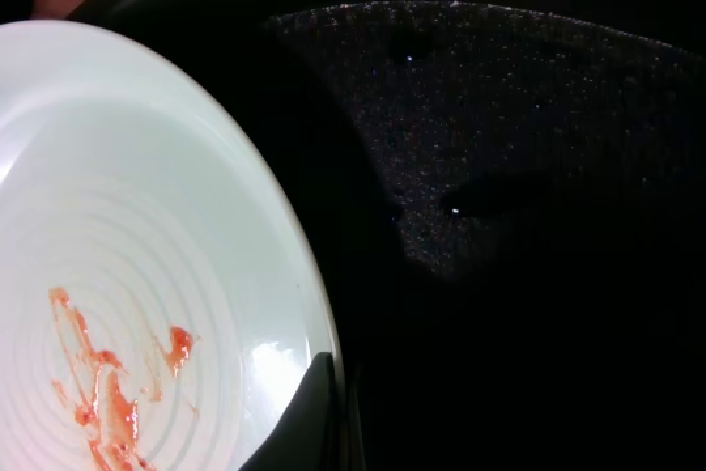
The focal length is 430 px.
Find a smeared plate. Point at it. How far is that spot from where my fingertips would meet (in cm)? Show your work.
Where the fingertips would meet: at (336, 389), depth ~ 9.5 cm
Smeared plate: at (107, 288), depth ~ 11.6 cm
Ahead = object depth - fingertip depth = 11.6 - 9.5 = 2.1 cm
Right of the fingertips ~ -6.3 cm
Down from the fingertips ~ -2.0 cm
Total distance = sqrt(ahead**2 + right**2 + down**2) = sqrt(2.1**2 + (-6.3)**2 + (-2.0)**2) = 6.9 cm
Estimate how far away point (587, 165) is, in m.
0.080
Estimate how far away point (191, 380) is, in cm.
11.2
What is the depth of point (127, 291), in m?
0.114
